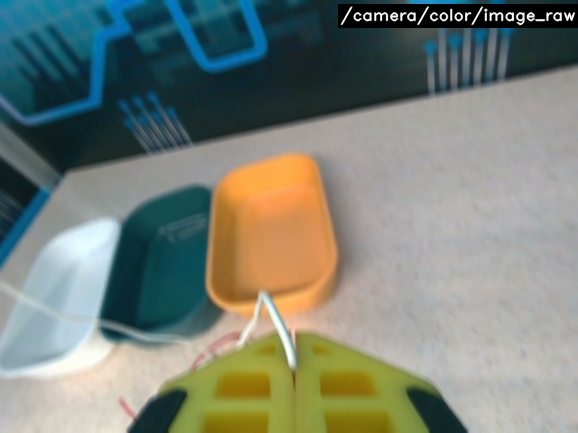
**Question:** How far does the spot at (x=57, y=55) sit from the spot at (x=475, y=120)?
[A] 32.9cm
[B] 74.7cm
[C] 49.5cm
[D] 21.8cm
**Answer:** [B] 74.7cm

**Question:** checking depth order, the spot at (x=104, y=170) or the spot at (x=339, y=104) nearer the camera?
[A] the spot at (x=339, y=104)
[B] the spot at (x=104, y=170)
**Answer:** [A] the spot at (x=339, y=104)

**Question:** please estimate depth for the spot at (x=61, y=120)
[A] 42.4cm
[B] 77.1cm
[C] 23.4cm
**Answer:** [B] 77.1cm

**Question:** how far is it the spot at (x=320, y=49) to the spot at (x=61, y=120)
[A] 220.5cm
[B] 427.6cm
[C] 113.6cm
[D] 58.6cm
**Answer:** [D] 58.6cm

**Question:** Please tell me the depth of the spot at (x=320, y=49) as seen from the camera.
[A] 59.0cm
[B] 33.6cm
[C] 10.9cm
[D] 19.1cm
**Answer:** [A] 59.0cm

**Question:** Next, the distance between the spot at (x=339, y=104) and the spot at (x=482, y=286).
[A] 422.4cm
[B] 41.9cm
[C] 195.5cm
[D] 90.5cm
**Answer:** [B] 41.9cm

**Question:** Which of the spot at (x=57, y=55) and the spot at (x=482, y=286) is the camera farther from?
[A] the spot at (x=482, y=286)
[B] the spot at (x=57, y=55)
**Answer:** [B] the spot at (x=57, y=55)

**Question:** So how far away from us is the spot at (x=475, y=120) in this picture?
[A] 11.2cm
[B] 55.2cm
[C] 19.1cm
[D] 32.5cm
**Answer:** [B] 55.2cm

